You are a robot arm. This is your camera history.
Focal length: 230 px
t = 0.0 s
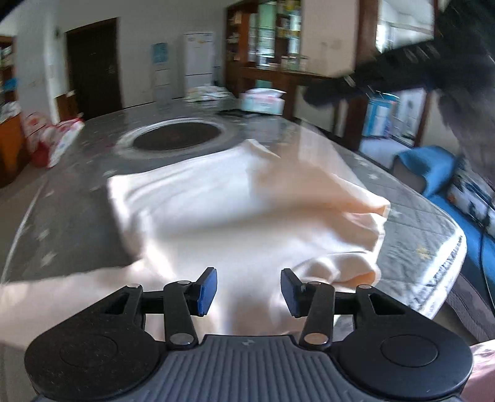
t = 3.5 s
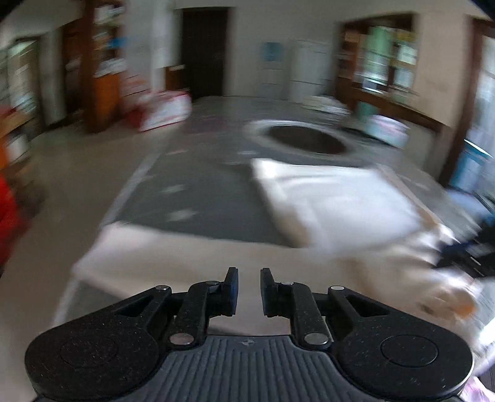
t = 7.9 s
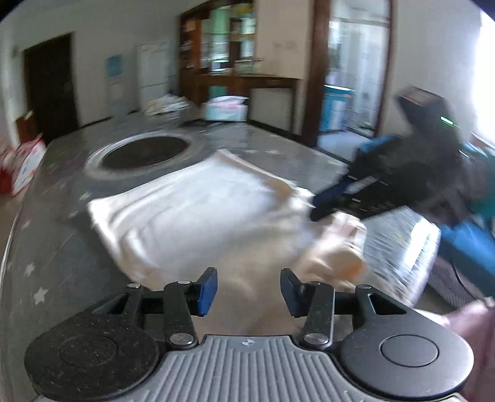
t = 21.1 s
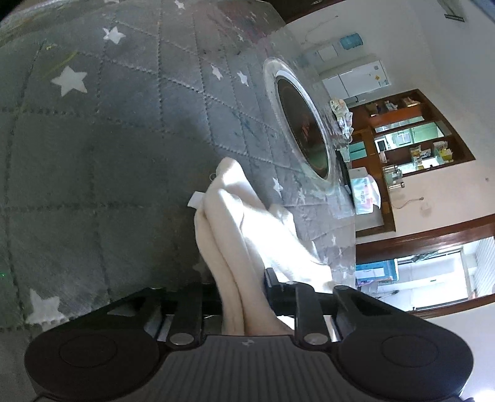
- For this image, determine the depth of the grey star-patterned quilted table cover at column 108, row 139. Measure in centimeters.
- 11.5 centimetres
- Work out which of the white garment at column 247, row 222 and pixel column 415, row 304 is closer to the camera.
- the white garment at column 247, row 222
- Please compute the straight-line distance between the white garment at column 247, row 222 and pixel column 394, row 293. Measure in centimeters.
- 445.6 centimetres
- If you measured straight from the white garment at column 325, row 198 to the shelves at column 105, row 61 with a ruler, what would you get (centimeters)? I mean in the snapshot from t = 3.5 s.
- 381.6 centimetres
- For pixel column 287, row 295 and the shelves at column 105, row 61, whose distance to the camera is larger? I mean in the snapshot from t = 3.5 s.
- the shelves at column 105, row 61
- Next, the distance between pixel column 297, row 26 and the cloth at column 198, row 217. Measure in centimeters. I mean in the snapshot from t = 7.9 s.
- 247.8 centimetres
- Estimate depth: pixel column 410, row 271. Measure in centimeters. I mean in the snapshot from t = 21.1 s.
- 320.1 centimetres
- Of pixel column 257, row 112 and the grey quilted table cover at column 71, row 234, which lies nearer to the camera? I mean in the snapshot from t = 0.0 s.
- the grey quilted table cover at column 71, row 234
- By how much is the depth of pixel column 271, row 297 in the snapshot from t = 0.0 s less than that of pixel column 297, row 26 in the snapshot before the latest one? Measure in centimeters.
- 152.9 centimetres
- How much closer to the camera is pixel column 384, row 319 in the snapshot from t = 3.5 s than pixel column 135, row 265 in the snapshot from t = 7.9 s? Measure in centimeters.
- 15.6 centimetres
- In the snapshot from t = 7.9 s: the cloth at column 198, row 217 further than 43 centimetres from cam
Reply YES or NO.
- NO
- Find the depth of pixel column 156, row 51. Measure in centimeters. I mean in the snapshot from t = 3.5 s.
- 266.9 centimetres
